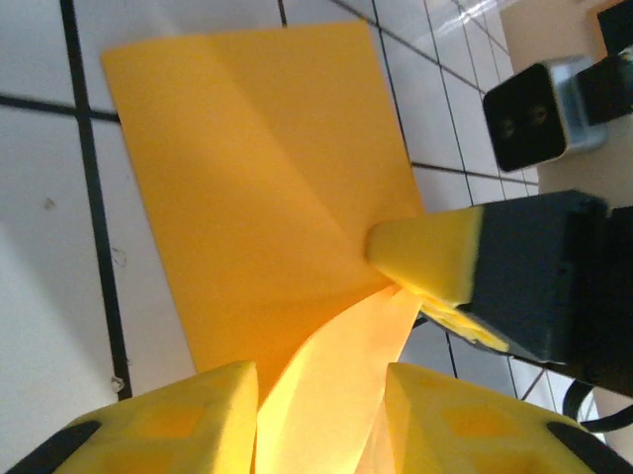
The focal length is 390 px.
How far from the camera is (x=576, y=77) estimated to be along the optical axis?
0.514ft

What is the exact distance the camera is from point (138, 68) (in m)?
0.13

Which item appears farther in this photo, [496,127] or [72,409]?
[496,127]

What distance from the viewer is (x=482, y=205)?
0.13m

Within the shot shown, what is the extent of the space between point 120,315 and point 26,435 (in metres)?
0.03

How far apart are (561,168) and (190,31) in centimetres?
16.9

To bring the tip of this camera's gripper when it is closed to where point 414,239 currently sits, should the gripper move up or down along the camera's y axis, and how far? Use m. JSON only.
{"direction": "up", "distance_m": 0.034}

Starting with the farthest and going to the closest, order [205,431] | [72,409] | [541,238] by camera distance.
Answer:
[541,238]
[72,409]
[205,431]

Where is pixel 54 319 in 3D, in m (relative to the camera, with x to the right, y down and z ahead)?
(-0.067, 0.021, 0.100)

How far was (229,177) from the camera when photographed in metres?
0.15

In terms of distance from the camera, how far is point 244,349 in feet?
0.45

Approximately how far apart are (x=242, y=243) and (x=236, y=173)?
0.089 feet

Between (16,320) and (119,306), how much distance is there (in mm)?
24

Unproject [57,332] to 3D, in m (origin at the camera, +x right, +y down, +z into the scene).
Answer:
(-0.066, 0.024, 0.099)

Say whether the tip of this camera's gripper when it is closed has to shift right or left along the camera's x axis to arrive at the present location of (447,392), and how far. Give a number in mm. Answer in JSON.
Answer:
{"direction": "right", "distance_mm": 24}

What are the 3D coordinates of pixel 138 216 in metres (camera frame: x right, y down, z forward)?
(-0.055, -0.007, 0.121)

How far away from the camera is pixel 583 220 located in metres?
0.14

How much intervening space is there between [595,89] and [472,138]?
0.731 feet

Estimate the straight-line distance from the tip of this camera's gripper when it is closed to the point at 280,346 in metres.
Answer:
0.06

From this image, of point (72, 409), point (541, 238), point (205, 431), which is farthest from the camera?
point (541, 238)

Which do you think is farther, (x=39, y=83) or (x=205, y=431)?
(x=39, y=83)

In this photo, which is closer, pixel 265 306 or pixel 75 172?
pixel 75 172

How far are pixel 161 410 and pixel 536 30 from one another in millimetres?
729

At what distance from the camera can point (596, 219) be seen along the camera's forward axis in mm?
139

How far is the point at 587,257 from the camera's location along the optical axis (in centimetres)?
13.9

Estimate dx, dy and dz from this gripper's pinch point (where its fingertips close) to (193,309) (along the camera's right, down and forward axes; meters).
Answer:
(-0.041, -0.011, 0.034)

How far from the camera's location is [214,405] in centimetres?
7.0
